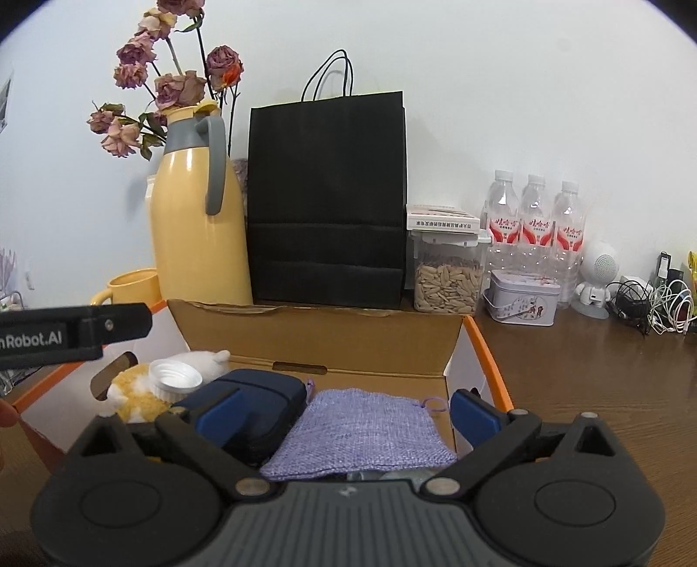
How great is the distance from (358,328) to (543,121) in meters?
0.50

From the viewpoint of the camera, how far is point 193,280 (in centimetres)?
39.2

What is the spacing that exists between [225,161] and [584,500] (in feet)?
1.35

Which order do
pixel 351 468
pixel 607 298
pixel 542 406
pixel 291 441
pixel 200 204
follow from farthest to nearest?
pixel 607 298
pixel 200 204
pixel 542 406
pixel 291 441
pixel 351 468

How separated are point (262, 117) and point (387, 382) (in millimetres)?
441

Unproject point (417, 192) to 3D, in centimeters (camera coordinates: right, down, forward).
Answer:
(11.9, -21.4, 52.9)

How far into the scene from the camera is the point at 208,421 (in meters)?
0.10

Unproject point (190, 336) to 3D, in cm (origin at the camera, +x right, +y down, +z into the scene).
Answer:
(-18.5, 2.5, 34.4)

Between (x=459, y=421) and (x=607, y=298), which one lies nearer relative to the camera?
(x=459, y=421)

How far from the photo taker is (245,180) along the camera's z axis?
1.620 feet

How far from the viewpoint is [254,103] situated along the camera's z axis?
516mm

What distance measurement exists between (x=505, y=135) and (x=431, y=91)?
0.15 metres

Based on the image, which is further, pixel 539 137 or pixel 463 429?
pixel 539 137

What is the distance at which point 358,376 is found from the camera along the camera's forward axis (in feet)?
1.06

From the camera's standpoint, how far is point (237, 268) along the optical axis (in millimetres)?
430

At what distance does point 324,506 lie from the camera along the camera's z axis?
50mm

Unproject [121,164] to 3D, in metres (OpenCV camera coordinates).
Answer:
(-0.601, -0.396, 0.629)

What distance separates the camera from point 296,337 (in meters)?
0.32

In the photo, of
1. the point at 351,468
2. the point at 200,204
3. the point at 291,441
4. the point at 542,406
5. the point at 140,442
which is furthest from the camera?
the point at 200,204

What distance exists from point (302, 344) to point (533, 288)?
33.5 centimetres

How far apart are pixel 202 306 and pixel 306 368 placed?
13.1 cm

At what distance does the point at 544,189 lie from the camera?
45.4 cm

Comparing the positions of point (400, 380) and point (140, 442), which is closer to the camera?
point (140, 442)
